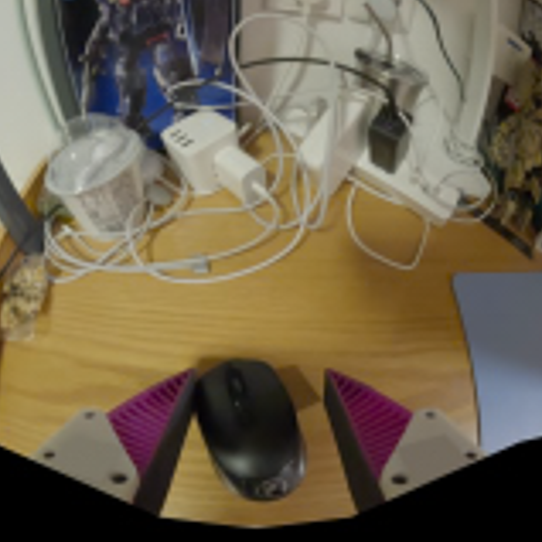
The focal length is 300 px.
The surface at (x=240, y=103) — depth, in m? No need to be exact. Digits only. 0.29
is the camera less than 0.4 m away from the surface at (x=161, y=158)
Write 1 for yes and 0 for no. 1
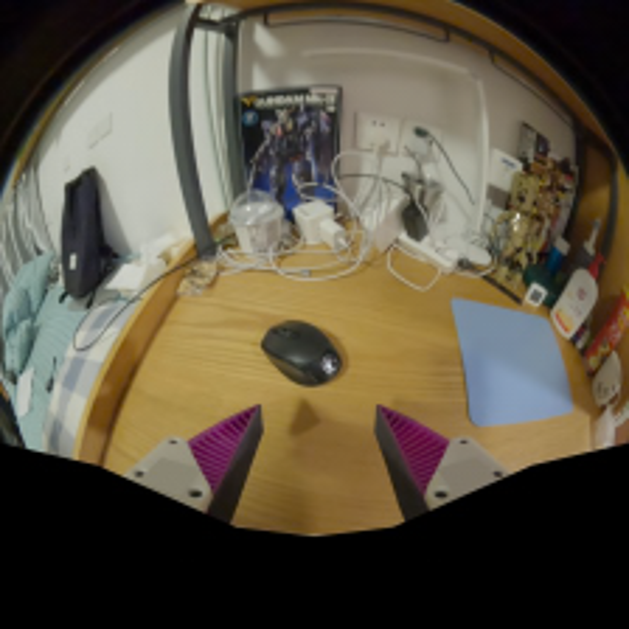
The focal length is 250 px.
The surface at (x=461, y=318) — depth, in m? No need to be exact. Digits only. 0.33
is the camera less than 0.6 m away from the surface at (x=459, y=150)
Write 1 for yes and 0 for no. 1
